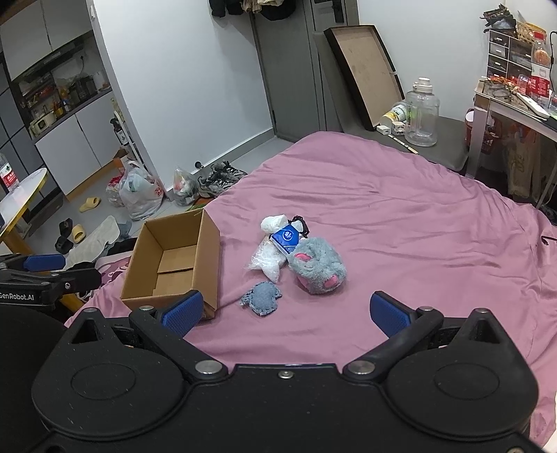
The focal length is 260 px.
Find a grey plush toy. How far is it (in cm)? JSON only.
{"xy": [320, 269], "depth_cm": 38.8}
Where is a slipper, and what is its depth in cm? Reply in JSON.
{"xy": [91, 202], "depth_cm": 167.2}
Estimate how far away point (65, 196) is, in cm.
186.0
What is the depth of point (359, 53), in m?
0.812
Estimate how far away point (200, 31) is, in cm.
111.4
